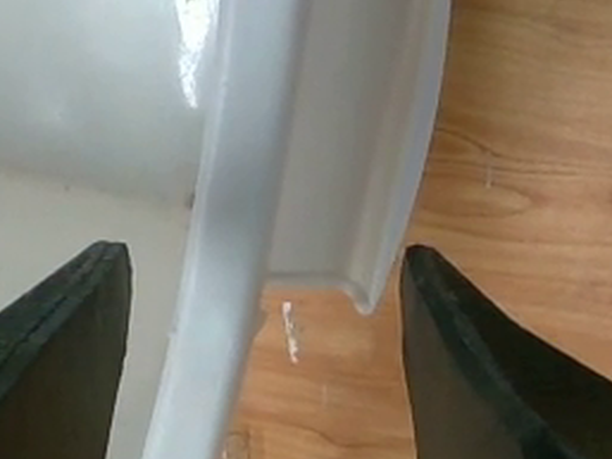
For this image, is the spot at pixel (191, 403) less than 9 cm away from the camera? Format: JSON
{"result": false}

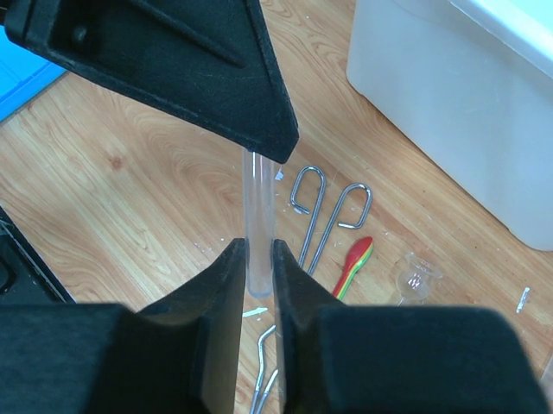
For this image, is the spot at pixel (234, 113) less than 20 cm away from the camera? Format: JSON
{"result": true}

